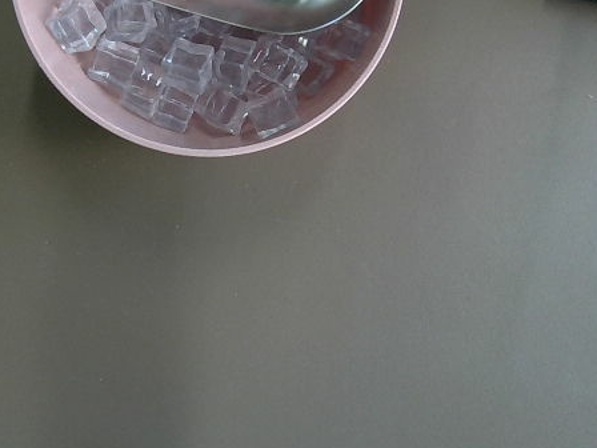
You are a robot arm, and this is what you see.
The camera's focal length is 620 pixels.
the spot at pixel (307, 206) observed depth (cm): 39.9
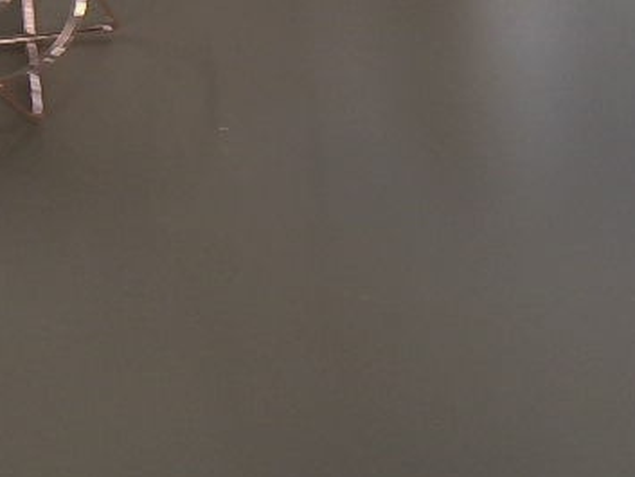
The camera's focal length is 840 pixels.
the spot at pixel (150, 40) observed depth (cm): 39.3
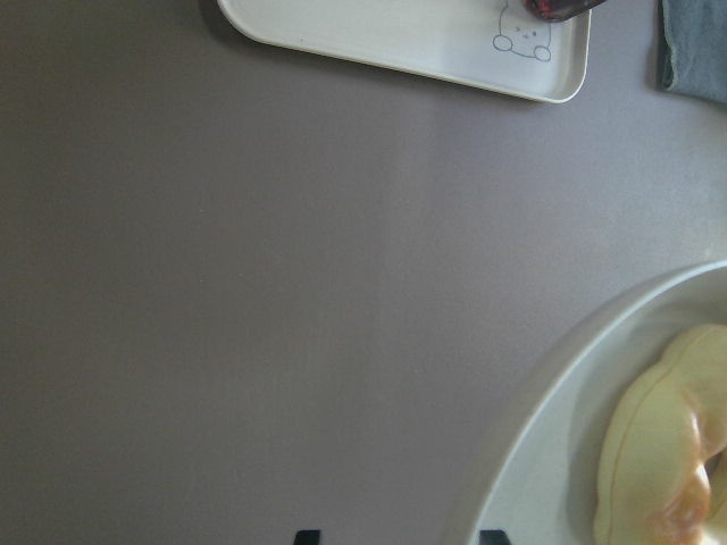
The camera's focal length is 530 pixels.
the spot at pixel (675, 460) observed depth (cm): 18.2
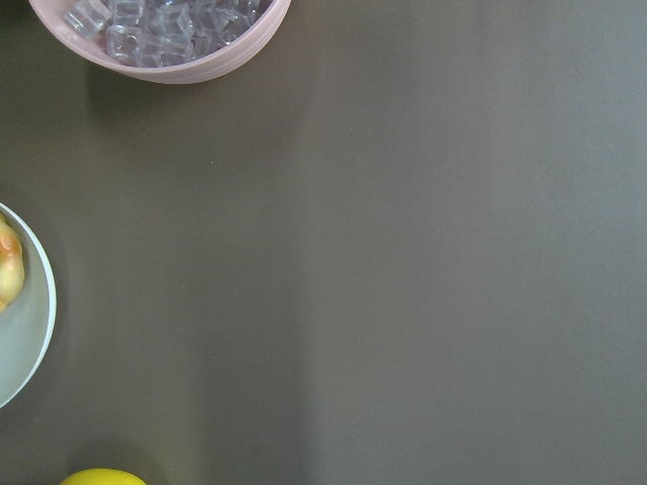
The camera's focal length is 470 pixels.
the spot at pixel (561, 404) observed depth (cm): 36.5
